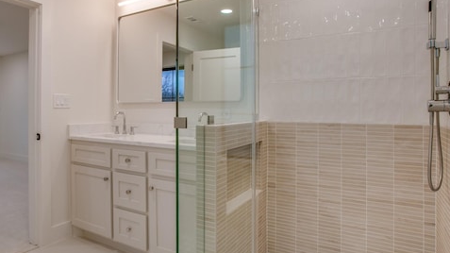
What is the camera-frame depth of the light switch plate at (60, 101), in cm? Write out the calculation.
Opposite edges: (52, 101), (70, 101)
Actual size parallel to the image plane ≈ 15.9 cm
Apparent size = 70 − 52 = 18 px
Focal length ≈ 290 px
Distance = focal length × actual size ÷ apparent size = 290 × 15.9 ÷ 18 = 256.2 cm
